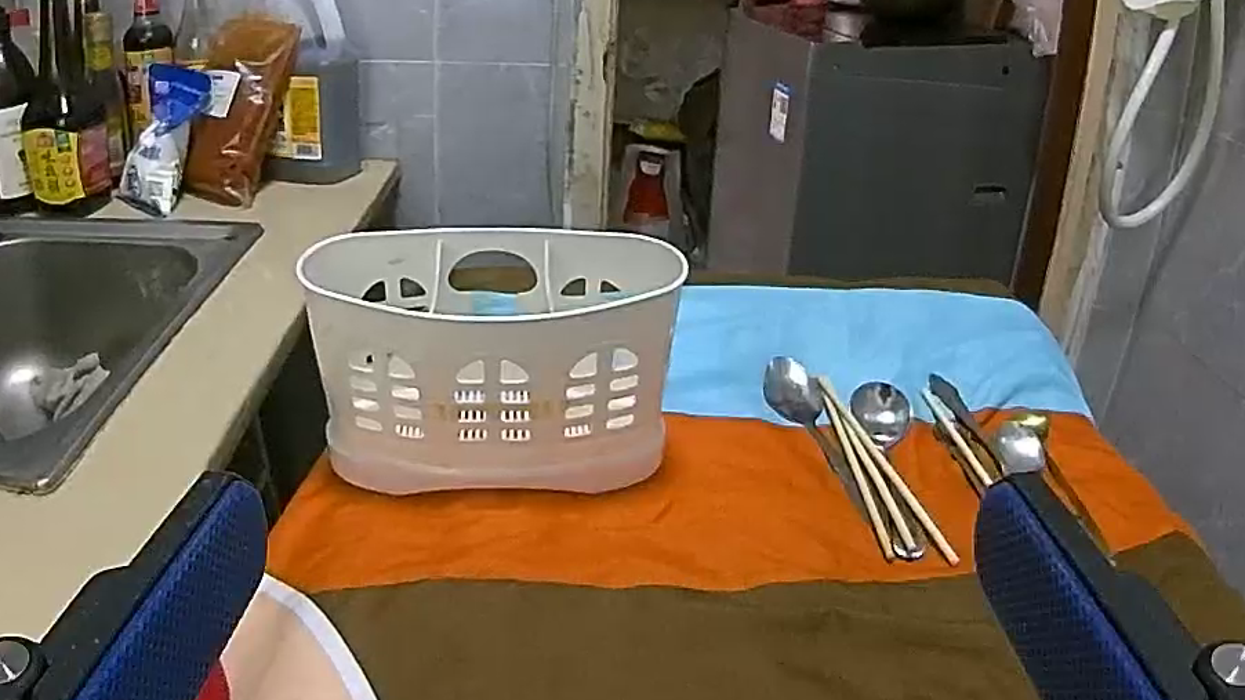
The white slotted utensil basket @ x=494, y=377 is how far from the camera? -> 39.6 cm.
The steel sink @ x=54, y=329 is how far from the camera? -> 74.7 cm.
The chopstick @ x=959, y=443 is how far from the camera? -> 50.1 cm.
Find the real distance, not the image one, between the steel sink @ x=54, y=329 and the white slotted utensil basket @ x=494, y=377. -> Straight line: 63.5 cm.
Hey, how wide's the white slotted utensil basket @ x=494, y=377? -> I'd estimate 17.7 cm.
